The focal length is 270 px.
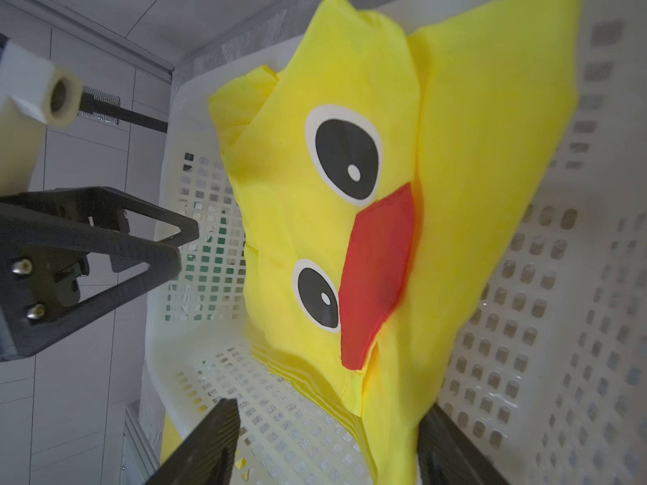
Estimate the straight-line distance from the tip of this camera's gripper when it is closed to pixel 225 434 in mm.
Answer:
34

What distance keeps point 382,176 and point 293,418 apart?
0.737 ft

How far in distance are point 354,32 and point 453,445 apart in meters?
0.146

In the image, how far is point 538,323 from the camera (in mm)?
156

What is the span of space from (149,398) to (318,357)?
56.9 cm

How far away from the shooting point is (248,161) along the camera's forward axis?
0.667 ft

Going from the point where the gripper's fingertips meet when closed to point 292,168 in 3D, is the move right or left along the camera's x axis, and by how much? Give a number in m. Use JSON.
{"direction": "left", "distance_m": 0.022}

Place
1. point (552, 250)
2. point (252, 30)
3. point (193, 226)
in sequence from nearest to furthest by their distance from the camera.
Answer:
point (552, 250), point (193, 226), point (252, 30)

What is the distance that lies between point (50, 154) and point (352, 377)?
68.0 cm

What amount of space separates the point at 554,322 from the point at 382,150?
0.135 m

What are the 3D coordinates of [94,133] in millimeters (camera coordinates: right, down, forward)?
(-465, -207, 567)

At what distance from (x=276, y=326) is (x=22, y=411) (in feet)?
2.241

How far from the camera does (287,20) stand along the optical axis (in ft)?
1.094

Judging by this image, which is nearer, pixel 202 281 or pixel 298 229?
pixel 298 229

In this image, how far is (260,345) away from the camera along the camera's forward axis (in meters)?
0.302

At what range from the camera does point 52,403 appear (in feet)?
1.905

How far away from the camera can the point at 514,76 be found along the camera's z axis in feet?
0.289

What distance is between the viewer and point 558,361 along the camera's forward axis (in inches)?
5.86

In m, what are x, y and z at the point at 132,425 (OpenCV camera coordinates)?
(-0.461, 0.412, 0.647)

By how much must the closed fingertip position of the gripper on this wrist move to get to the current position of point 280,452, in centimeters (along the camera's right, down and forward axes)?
(-3.7, 10.5, 12.2)

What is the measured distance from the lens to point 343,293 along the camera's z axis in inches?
5.53

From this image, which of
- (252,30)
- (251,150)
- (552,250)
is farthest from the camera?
(252,30)

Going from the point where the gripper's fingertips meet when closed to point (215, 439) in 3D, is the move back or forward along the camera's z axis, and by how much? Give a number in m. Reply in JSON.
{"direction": "back", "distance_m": 0.020}

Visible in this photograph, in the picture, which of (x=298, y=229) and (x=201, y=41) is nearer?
(x=298, y=229)

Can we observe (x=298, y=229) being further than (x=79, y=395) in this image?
No

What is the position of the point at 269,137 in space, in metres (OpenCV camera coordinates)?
(-0.036, -0.064, 0.182)

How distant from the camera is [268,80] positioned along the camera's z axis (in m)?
0.176
